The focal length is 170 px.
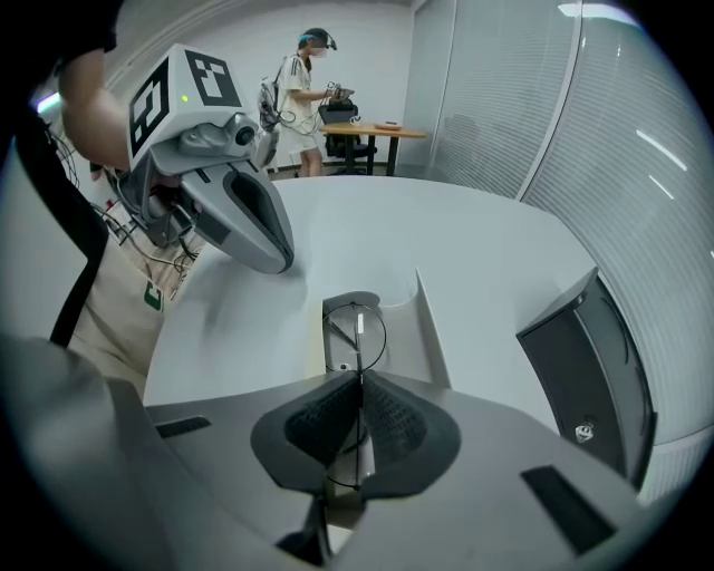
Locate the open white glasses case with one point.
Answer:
(430, 329)

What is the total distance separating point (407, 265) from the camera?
0.20 metres

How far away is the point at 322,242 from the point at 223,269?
0.447 feet

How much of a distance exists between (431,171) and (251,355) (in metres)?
1.86

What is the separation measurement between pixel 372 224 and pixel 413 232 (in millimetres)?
62

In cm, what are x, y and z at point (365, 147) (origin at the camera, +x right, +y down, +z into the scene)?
(6.6, -143.6, 144.5)

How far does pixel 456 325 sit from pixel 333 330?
120 mm

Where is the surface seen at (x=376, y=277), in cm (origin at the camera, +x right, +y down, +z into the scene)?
(1.9, -1.1, 18.4)

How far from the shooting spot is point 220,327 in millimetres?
141

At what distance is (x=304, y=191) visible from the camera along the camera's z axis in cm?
30.6

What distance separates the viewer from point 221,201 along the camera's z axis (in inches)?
3.52

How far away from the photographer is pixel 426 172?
143.1cm

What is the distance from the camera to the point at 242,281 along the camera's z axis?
0.574 ft

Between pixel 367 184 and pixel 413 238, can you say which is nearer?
pixel 413 238

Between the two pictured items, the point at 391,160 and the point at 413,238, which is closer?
the point at 413,238

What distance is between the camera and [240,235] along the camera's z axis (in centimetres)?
10.0

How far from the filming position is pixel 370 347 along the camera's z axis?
5.29 inches

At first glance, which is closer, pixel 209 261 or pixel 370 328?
pixel 370 328
